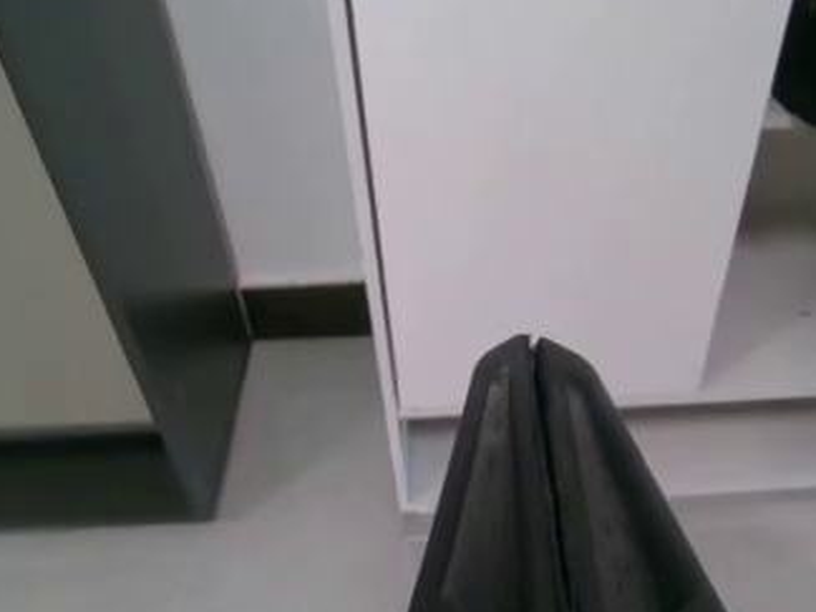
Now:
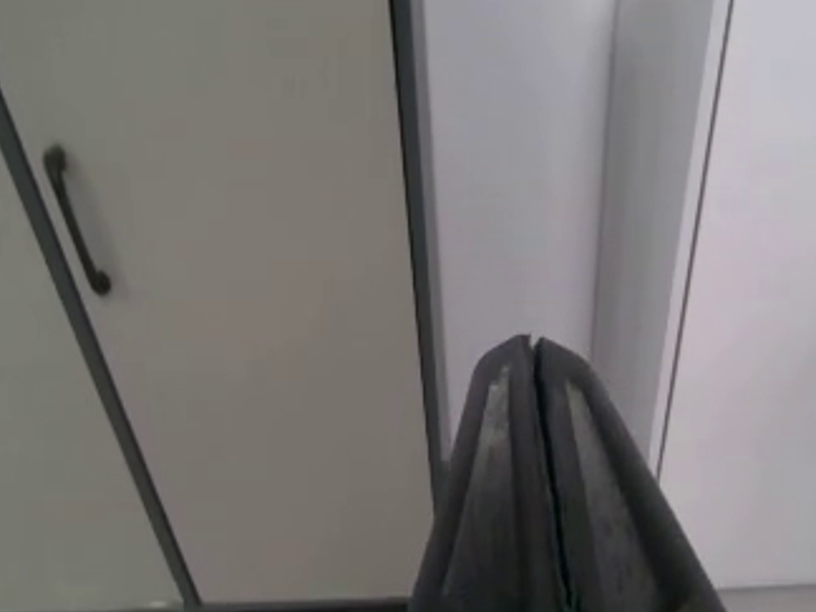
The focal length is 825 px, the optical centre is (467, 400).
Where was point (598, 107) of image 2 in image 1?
out of view
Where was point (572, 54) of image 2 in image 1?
out of view
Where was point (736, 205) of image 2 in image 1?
out of view
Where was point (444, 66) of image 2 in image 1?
out of view
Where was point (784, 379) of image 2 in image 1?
[512, 108]
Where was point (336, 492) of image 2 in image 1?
out of view
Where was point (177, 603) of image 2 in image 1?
out of view
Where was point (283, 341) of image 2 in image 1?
out of view
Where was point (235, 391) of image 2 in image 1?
out of view
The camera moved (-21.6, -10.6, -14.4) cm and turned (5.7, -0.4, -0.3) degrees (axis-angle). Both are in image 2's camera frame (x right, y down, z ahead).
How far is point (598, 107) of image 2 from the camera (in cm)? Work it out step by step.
Same point in image 1: out of view, so can't triangulate
Depth ≈ 76.1 cm
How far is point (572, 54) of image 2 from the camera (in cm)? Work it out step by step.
Same point in image 1: out of view, so can't triangulate
Depth ≈ 73.0 cm
